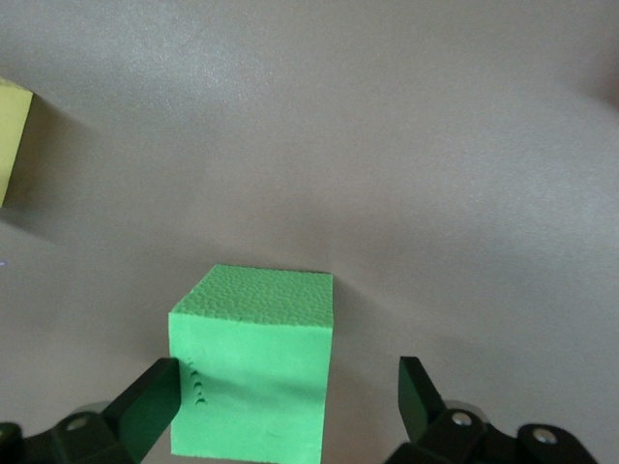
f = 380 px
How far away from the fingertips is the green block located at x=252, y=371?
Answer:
3.0 centimetres
